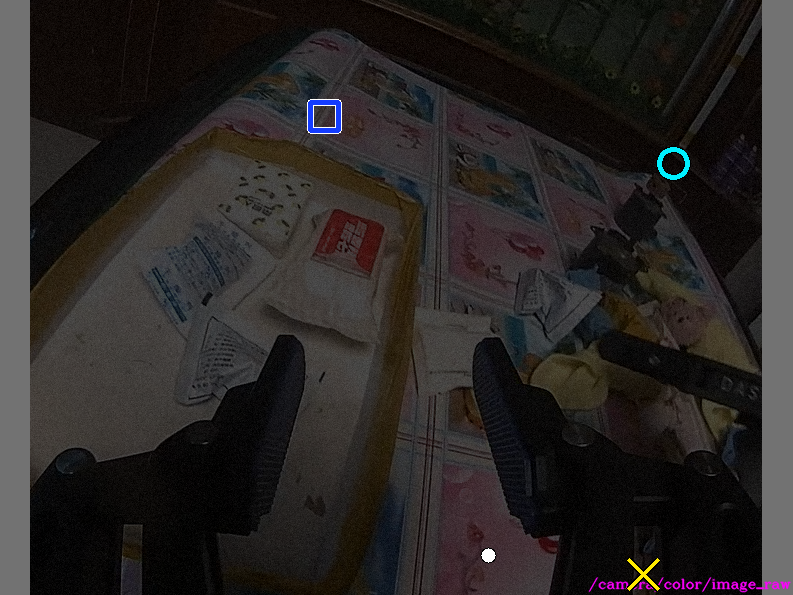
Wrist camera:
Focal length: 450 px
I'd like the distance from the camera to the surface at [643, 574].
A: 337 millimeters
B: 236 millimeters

B

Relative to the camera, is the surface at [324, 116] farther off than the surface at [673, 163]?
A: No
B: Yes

A

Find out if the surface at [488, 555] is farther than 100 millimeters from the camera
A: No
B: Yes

B

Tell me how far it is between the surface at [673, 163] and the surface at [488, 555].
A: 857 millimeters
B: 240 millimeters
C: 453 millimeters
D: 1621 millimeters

D

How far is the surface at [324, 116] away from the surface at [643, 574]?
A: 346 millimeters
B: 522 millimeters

B

